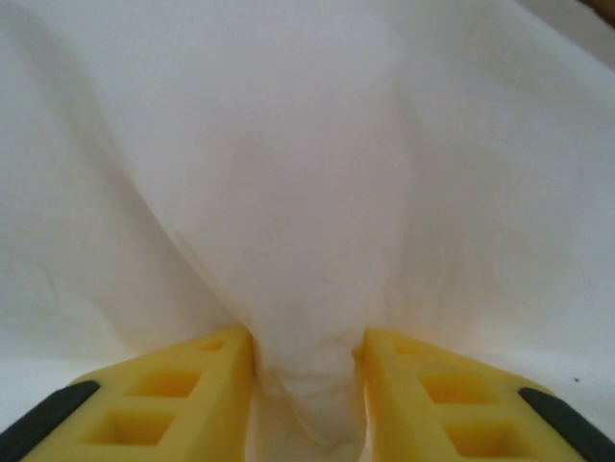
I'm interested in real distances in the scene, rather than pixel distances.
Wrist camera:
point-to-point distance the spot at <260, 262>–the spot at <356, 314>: 2.5 centimeters
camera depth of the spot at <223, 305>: 8.3 centimeters
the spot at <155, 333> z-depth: 8.1 centimeters
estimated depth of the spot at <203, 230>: 7.6 centimeters
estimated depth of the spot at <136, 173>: 7.7 centimeters
